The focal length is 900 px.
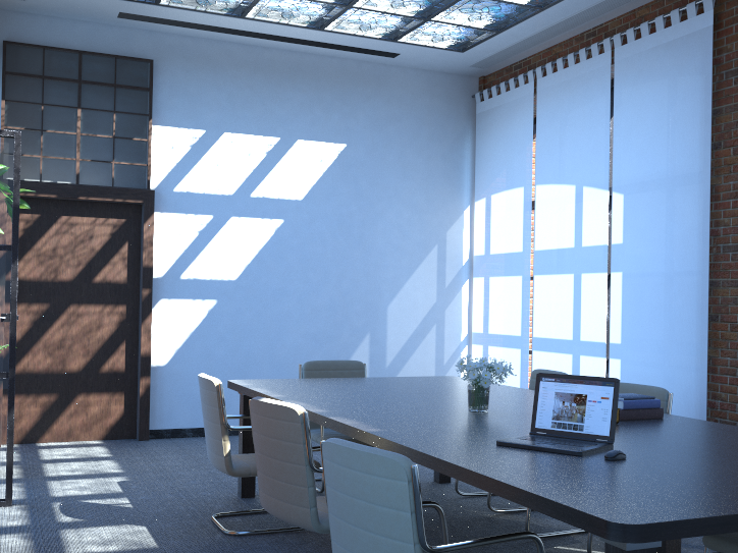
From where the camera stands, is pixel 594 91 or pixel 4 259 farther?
pixel 594 91

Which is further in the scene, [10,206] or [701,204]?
[701,204]

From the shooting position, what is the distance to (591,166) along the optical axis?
26.8ft

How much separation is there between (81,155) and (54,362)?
1.97 meters

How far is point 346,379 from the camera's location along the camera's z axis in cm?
667

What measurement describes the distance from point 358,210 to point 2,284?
446 centimetres

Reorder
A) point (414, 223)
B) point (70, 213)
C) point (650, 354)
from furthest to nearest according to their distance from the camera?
point (414, 223)
point (70, 213)
point (650, 354)

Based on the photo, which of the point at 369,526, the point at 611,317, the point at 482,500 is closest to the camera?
the point at 369,526

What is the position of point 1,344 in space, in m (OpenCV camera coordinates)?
(-2.40, 0.45, 6.05)

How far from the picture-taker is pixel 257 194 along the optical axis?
9401 mm

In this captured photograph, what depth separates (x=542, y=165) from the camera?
29.3 feet

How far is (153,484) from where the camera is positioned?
678cm

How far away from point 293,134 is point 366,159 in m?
0.85

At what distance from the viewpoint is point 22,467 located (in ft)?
24.2

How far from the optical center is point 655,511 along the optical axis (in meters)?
2.47

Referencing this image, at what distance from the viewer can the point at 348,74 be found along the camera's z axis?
9.80 meters

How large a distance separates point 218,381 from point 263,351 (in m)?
4.11

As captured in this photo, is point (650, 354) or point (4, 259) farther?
point (650, 354)

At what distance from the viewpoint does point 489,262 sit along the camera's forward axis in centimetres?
986

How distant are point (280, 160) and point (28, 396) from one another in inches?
133

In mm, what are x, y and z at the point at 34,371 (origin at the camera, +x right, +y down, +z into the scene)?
(-3124, 889, 8636)

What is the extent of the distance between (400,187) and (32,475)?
4.84 metres

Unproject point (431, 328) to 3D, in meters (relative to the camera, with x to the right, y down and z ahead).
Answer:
(0.71, 0.58, 10.11)
